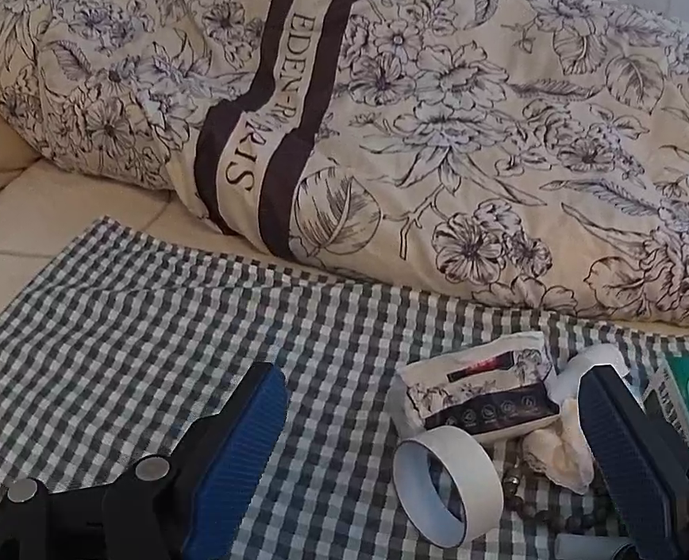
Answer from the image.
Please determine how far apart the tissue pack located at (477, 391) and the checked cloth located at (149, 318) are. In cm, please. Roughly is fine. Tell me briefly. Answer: Around 31cm.
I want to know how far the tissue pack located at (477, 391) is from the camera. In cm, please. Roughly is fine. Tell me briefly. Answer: 35cm, roughly.
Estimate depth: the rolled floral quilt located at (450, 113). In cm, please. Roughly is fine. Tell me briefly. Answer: The depth is 60cm.
